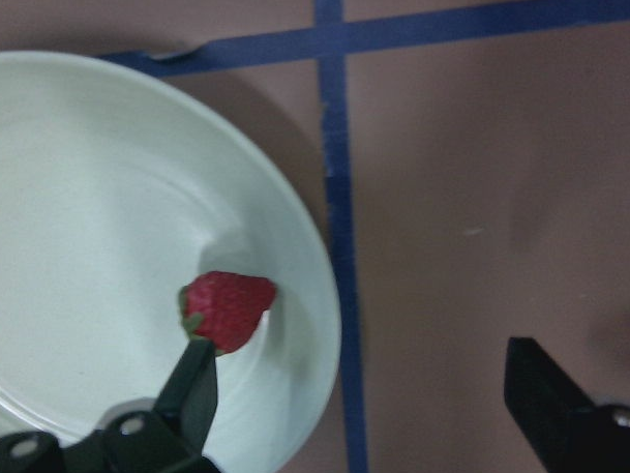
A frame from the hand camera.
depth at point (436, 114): 17.2 cm.
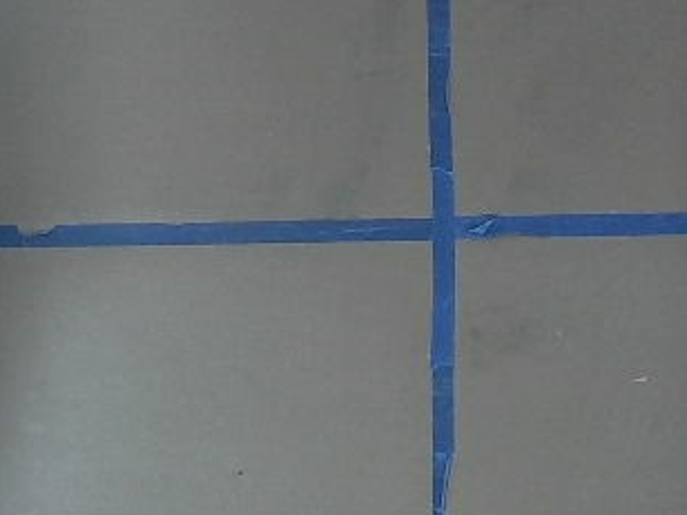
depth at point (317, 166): 46.4 cm.
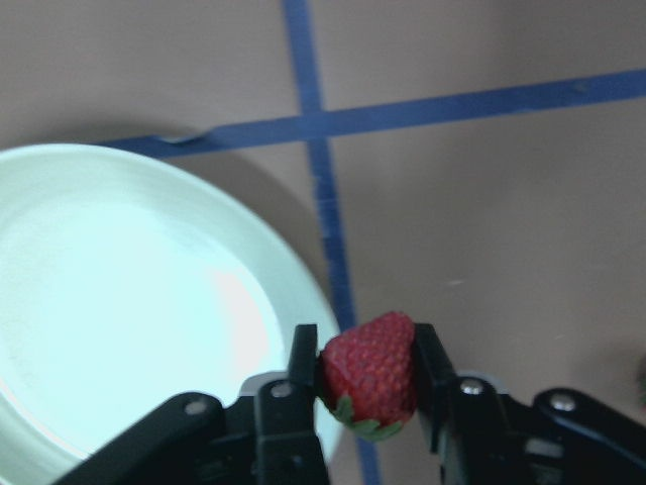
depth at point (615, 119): 18.0 cm.
